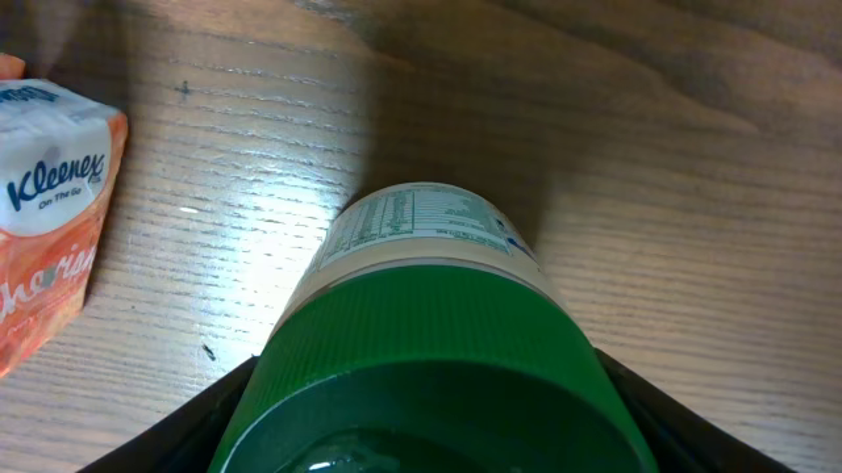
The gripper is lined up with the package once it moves 0.080 meters left and 0.052 meters up.
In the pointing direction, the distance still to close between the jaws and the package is 0.024 meters.
